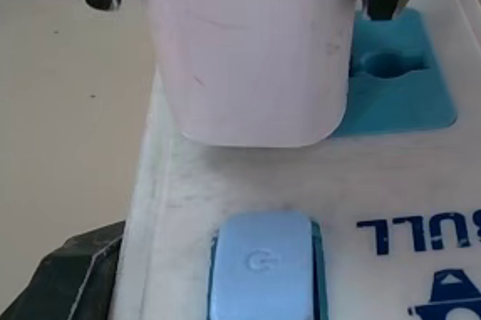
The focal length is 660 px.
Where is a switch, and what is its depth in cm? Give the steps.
Pixel: (263, 315)
Opposite edges: (212, 285), (314, 285)
Size in pixels = 314 − 212 = 102 px
True size ≈ 1.1 cm
Depth = focal length × true size / size in pixels = 660 × 1.1 / 102 = 7.1 cm
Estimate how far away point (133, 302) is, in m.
0.072
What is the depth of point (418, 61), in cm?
10.3
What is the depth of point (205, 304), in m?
0.072
